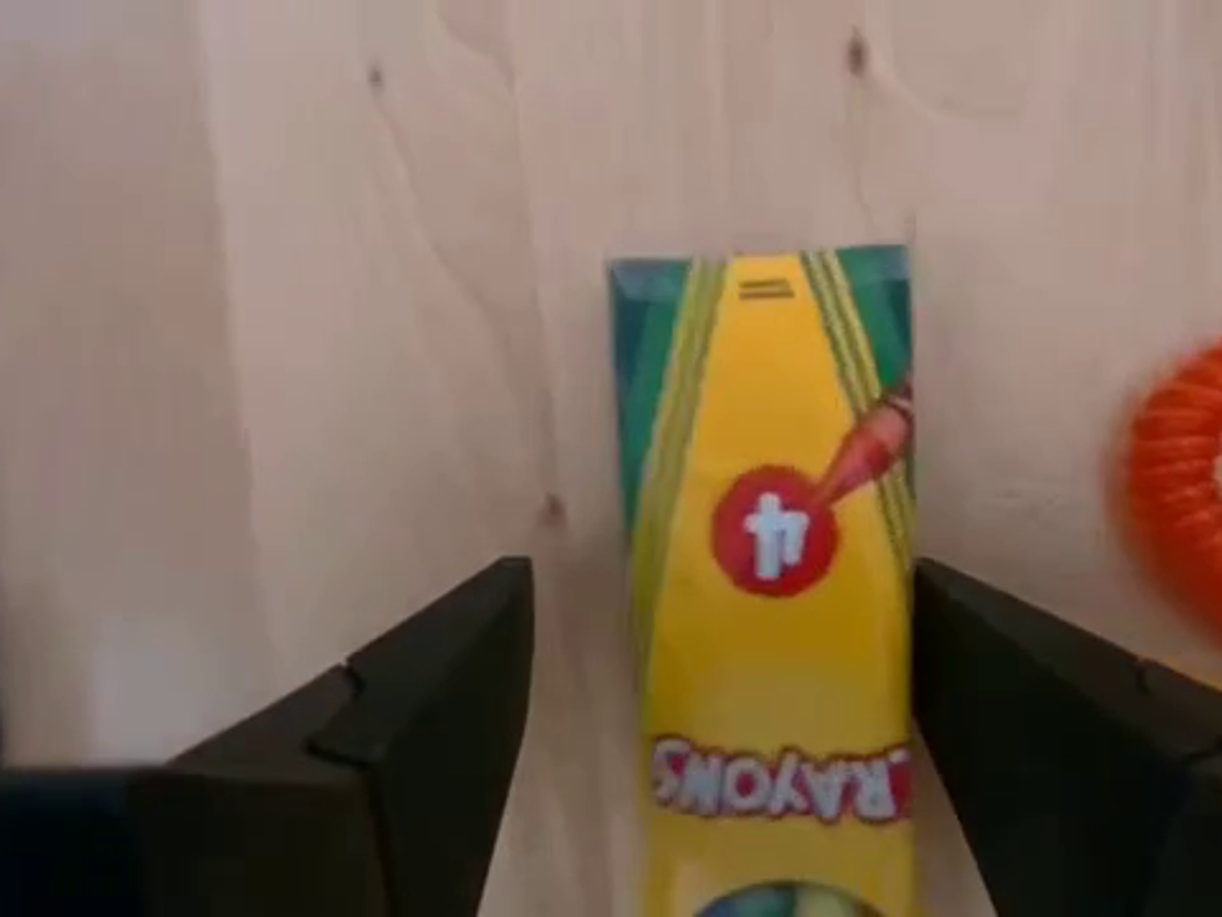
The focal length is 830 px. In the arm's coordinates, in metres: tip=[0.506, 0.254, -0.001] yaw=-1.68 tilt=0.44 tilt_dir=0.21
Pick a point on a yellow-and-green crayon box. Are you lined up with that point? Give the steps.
Yellow-and-green crayon box: at (767, 564)
Going straight down, the gripper lands at: (727, 598)
Gap right in the picture ≈ 0.005 m
Gap up in the picture ≈ 0.006 m
Picture right, in the arm's axes = (cos(yaw), sin(yaw)) = (cos(-1.68), sin(-1.68)) = (-0.109, -0.994)
Picture up, in the arm's axes = (-sin(yaw), cos(yaw)) = (0.994, -0.109)
Move = gap right * picture right + gap up * picture up = 0.005 * (-0.109, -0.994) + 0.006 * (0.994, -0.109) = (0.005, -0.006) m
Goal = tip + move = (0.506, 0.254) + (0.005, -0.006) = (0.511, 0.248) m
Length of the move = sqrt(0.005^2 + (-0.006)^2) = 0.008 m
Lined up (within 0.02 m)? 0.008 < 0.02, so yes
